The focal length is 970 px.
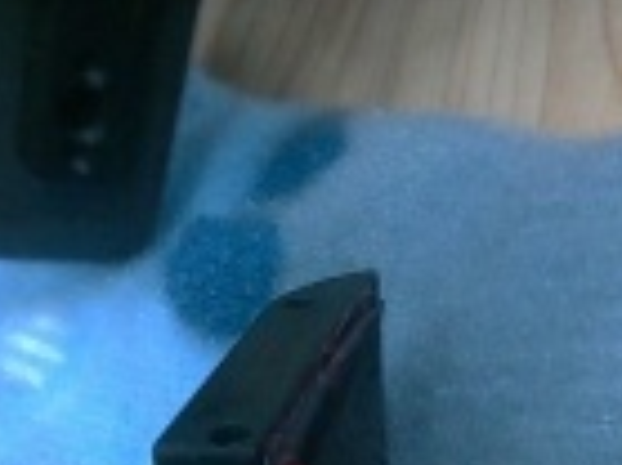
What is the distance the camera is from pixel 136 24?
4.42 inches

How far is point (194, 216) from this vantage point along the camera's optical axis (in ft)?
0.421

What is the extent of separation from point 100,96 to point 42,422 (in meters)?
0.039

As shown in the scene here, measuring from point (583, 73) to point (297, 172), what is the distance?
0.050 metres

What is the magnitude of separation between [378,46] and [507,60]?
0.075 feet

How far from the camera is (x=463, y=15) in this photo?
6.26 inches

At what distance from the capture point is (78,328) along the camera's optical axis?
12.9 centimetres

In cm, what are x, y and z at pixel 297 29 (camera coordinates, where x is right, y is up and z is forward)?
(-0.1, 3.4, 17.2)

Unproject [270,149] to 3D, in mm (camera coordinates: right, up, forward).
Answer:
(-4, 10, 126)

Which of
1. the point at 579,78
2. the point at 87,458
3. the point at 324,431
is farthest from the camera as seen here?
the point at 579,78

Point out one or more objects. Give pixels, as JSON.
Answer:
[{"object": "fuzzy blue glove", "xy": [498, 386]}]

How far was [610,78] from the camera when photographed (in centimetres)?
14.0

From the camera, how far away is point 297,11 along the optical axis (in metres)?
0.174

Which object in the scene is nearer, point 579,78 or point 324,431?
point 324,431

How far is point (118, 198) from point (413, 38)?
0.199 ft

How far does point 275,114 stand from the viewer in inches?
5.22

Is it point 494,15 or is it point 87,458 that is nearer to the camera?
point 87,458

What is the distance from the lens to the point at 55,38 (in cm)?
11.1
